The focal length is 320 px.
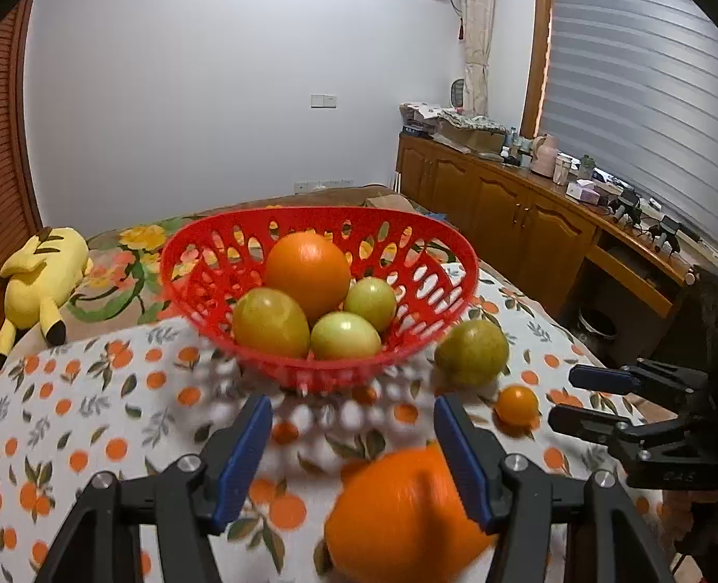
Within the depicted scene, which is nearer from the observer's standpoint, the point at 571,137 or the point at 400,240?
the point at 400,240

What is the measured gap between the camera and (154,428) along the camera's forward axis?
0.650 ft

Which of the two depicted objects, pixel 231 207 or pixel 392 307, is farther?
pixel 231 207

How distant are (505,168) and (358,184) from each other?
3.735 feet

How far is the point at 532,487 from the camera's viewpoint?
0.197 ft

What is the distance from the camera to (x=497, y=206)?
5.043ft

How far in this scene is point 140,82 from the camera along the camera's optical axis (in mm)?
1226

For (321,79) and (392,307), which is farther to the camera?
(321,79)

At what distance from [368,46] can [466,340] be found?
2226 mm

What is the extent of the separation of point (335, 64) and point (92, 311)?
1.932 meters

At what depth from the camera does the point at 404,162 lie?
220.8cm

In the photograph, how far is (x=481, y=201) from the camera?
163.8 centimetres

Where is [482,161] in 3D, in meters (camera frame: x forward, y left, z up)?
(1.553, -0.665, 0.713)

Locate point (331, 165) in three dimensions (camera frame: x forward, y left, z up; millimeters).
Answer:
(2136, 189, 886)

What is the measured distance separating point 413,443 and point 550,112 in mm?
2095

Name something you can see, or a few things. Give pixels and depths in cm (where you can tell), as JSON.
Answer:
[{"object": "loose green fruit", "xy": [472, 353], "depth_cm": 24.1}, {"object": "red perforated basket", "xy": [442, 304]}, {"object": "big orange", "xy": [400, 523], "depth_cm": 10.9}, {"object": "yellow plush toy", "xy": [42, 283]}, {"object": "orange-print cloth", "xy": [97, 429], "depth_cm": 18.1}, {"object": "small orange fruit", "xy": [516, 404], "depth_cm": 22.3}]

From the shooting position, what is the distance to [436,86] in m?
2.046

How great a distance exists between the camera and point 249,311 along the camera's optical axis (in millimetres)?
230
